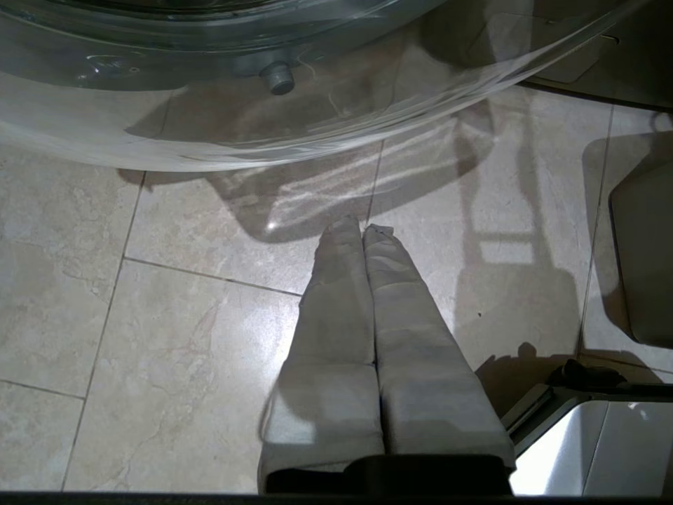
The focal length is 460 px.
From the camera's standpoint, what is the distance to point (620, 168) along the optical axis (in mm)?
712

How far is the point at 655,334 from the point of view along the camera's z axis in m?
0.62

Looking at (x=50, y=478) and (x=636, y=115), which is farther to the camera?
(x=636, y=115)

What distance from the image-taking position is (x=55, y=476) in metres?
0.62

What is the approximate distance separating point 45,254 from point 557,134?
2.604 ft

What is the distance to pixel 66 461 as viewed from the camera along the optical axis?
61.8cm

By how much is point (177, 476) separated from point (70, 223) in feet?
1.31

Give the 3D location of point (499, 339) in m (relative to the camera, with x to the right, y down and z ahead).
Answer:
(0.235, 0.127, 0.670)

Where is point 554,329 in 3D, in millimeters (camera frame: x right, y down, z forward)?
(317, 113, 675)

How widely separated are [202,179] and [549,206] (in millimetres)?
526

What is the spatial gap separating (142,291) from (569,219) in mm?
644

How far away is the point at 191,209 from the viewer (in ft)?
2.20

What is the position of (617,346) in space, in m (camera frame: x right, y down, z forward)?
(0.409, 0.138, 0.676)

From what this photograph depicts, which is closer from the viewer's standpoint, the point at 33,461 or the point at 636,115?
the point at 33,461

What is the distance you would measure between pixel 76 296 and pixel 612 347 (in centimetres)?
78.5

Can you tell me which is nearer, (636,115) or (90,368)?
(90,368)

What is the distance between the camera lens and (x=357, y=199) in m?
0.69

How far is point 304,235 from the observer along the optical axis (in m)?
0.68

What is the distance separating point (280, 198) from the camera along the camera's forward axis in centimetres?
68.0

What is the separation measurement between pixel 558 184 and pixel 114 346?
701mm

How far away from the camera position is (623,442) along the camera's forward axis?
15.89 inches
